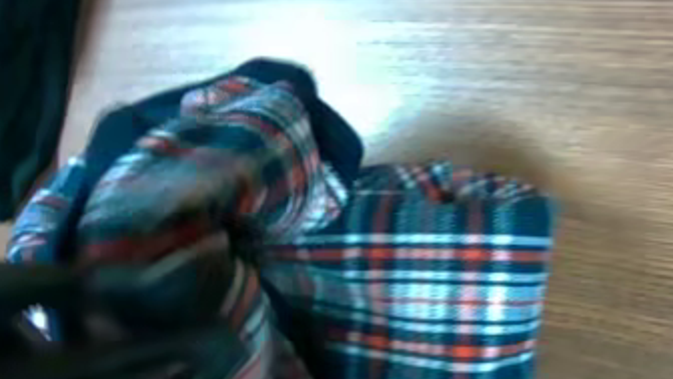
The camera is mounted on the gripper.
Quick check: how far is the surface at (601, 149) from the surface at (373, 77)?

About 129mm.

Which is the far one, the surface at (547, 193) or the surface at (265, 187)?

The surface at (547, 193).

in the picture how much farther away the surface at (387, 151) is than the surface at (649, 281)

About 81mm.

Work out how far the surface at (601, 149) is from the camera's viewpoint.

About 282mm.

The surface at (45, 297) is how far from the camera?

About 184mm.

